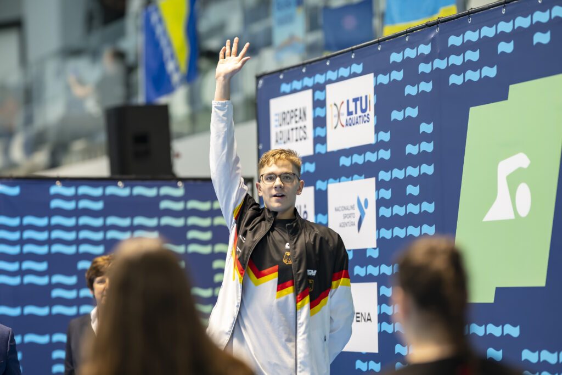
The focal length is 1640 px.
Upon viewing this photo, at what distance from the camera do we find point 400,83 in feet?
27.3

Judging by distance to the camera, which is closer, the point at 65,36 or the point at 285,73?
the point at 285,73

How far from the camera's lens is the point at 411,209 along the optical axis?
817 centimetres

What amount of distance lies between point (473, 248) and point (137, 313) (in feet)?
15.2

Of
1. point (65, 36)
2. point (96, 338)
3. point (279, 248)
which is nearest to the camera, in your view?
point (96, 338)

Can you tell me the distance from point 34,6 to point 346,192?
716 inches

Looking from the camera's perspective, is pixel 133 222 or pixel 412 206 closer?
pixel 412 206

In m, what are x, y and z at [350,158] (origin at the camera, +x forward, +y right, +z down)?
(9.01, 0.38, -0.16)

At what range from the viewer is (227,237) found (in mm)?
12320

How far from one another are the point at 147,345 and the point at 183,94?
53.0 feet

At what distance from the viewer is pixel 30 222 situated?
1134cm

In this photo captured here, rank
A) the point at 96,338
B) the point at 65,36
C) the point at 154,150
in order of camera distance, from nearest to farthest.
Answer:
the point at 96,338, the point at 154,150, the point at 65,36

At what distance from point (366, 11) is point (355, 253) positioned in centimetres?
478

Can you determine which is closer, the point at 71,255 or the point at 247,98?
the point at 71,255

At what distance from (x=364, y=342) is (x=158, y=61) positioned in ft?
35.9

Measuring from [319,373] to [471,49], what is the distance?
1.75 m

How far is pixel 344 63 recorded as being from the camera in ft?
29.9

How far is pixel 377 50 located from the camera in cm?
869

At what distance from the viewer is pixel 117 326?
9.82 feet

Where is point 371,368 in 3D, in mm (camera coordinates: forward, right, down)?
(8594, 472, 944)

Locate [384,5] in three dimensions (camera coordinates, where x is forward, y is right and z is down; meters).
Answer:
(12.82, 0.81, -1.42)

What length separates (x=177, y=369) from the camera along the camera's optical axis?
3.00m

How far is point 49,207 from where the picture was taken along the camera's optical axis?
452 inches
